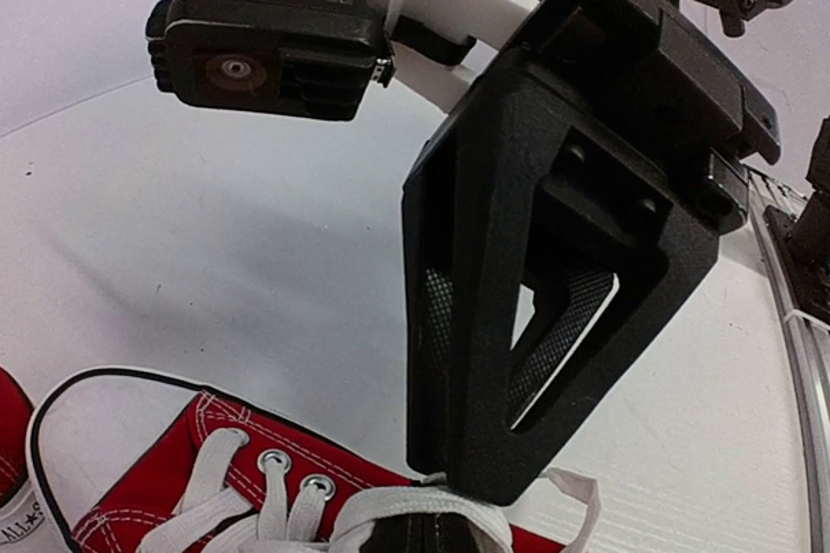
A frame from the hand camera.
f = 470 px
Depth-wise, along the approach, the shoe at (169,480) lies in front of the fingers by 1.1 cm.
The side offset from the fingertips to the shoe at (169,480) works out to 7.5 cm to the left.
